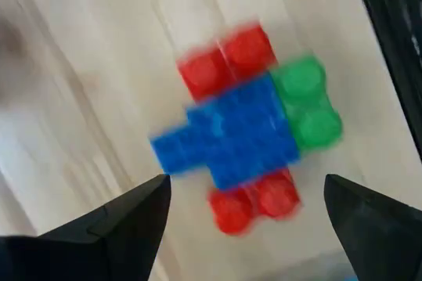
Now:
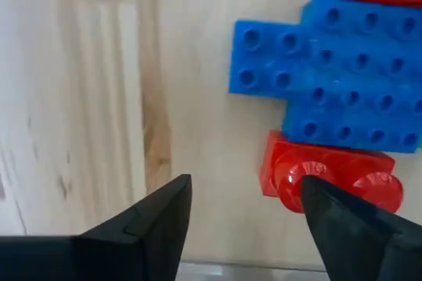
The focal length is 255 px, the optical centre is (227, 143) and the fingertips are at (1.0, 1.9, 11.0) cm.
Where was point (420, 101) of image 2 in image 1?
[279, 127]
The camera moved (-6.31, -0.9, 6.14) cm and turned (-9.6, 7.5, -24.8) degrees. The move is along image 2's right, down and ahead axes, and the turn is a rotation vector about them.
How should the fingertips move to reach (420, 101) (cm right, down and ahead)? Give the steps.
In image 1: (279, 127)
Lens distortion: small
With the camera's turn undone = (279, 127) rotated by (9.6, -7.5, 24.8) degrees = (258, 102)
Parallax in x = 258 - 420 = -162 px
Pixels from centre = 258 - 227 = 31 px
Depth = (focal length · move right - pixels from centre · move ahead) / parallax = (255 · (-6.31) - 31 · 6.14) / (-162) = (-1609.05 - 190.34) / (-162) = -1799.39 / (-162) = 11.1 cm
Right of the camera ≈ 8.6 cm
Down from the camera ≈ -1.8 cm
From the fingertips = (right, down, depth) - fingertips = (8.6, -1.8, 11.1) - (1.0, 1.9, 11.0) = (7.6, -3.7, 0.1) cm
Would the fingertips close on that exact spot? no
